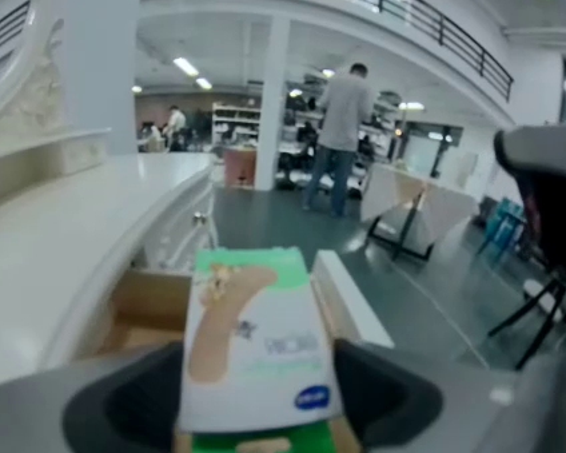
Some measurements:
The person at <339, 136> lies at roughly 1.910m from the camera.
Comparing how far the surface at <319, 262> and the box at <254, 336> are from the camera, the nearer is the box at <254, 336>.
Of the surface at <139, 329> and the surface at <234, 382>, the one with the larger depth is the surface at <139, 329>.
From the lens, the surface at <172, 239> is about 0.292m away.
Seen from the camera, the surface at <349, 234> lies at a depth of 2.048m.
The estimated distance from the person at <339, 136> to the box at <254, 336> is 2.131m.
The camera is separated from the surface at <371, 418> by 0.051m.
